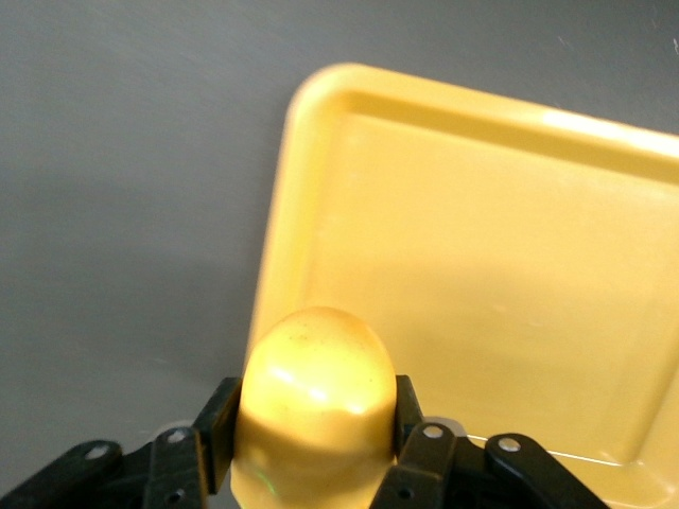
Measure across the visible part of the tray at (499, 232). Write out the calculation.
Actual size ≈ 22.8 cm
Edges: (458, 420), (530, 104)
Apparent size = √((530 - 458)² + (420 - 104)²) = 324 px
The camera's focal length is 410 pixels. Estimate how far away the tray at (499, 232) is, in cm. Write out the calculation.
Distance = focal length × actual size / apparent size = 410 × 22.8 / 324 = 28.9 cm
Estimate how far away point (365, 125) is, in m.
0.269
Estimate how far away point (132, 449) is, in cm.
33.0
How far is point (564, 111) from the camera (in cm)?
26.7
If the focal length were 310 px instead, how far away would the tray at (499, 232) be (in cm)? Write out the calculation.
Distance = focal length × actual size / apparent size = 310 × 22.8 / 324 = 21.8 cm
